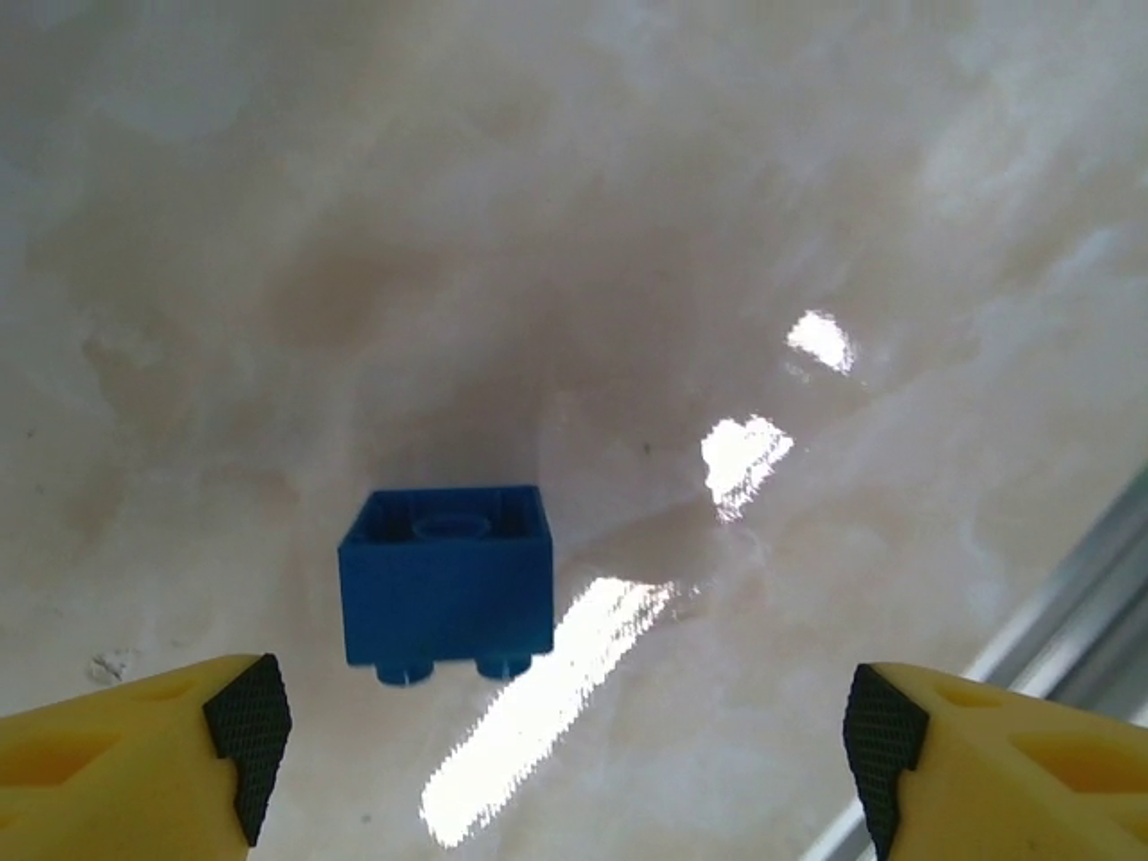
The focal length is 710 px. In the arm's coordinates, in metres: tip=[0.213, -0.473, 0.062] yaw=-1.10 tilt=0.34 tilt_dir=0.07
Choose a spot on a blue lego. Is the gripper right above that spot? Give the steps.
Blue lego: at (447, 582)
Where the gripper would land: (555, 646)
Offset right in the picture ≈ -0.016 m
Offset up in the picture ≈ 0.012 m
Picture right, in the arm's axes = (cos(yaw), sin(yaw)) = (cos(-1.10), sin(-1.10)) = (0.454, -0.891)
Picture up, in the arm's axes = (-sin(yaw), cos(yaw)) = (0.891, 0.454)
Move = offset right * picture right + offset up * picture up = -0.016 * (0.454, -0.891) + 0.012 * (0.891, 0.454) = (0.003, 0.020) m
Goal = tip + move = (0.213, -0.473) + (0.003, 0.020) = (0.216, -0.453) m
Length of the move = sqrt(0.003^2 + 0.020^2) = 0.02022 m
Lined up (within 0.02 m)? 0.02022 >= 0.02, so no
